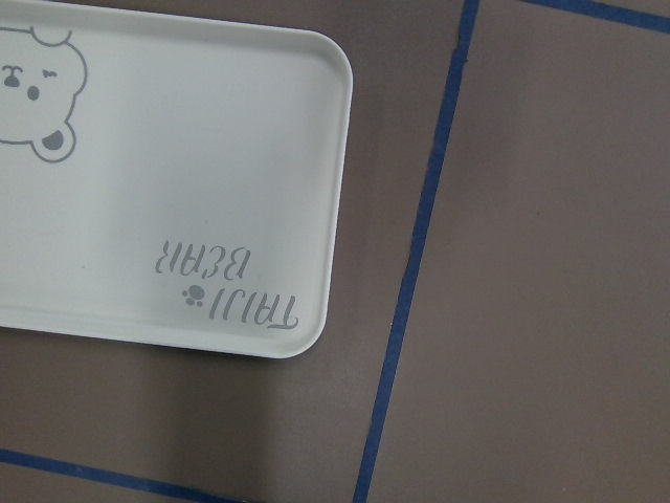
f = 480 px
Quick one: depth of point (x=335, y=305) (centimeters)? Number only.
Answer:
34.8
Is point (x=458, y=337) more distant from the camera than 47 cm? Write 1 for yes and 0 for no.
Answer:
0
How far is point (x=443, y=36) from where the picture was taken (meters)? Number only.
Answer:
0.332
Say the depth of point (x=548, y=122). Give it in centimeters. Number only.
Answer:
33.7
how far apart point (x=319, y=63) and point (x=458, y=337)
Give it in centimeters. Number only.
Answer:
21.7
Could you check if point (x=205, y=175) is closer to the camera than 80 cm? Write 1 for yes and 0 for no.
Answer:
1
